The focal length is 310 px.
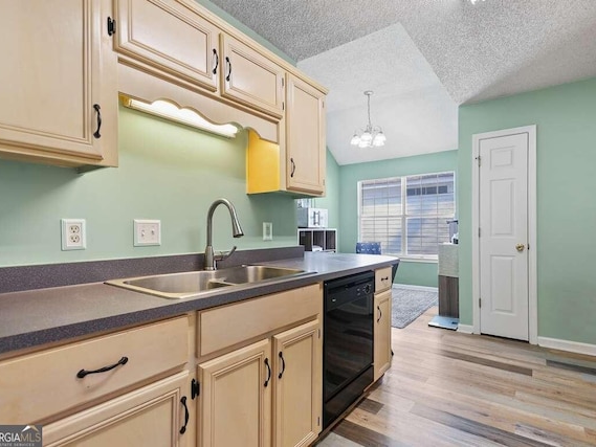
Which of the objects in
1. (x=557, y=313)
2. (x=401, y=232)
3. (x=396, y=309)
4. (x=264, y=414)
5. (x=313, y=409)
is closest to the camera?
(x=264, y=414)

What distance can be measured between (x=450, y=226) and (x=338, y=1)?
3397 mm

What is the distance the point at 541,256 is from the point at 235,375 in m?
3.08

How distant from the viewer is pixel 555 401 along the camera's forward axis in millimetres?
1956

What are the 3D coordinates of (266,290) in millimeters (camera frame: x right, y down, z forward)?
(-127, 275, 1288)

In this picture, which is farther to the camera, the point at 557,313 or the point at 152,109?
the point at 557,313

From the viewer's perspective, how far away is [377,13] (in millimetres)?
2198

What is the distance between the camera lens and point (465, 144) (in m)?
3.27

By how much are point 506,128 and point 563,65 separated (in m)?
0.64

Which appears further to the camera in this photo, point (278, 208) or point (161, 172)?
point (278, 208)

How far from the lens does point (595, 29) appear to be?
2.28 metres

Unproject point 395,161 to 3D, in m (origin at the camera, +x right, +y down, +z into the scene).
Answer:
(1.92, -1.21, 6.05)

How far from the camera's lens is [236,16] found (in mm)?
2088

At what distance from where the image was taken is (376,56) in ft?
11.6

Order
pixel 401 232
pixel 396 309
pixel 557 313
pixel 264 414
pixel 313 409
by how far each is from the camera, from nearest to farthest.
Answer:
1. pixel 264 414
2. pixel 313 409
3. pixel 557 313
4. pixel 396 309
5. pixel 401 232

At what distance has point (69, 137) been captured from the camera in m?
1.09

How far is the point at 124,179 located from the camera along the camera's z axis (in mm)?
1499

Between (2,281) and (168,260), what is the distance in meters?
0.61

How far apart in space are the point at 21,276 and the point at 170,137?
89 centimetres

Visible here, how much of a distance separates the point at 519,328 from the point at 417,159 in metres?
3.58

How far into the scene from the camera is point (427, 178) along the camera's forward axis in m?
5.72

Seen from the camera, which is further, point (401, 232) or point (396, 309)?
point (401, 232)

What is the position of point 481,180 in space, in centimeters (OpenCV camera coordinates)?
(191, -45, 317)
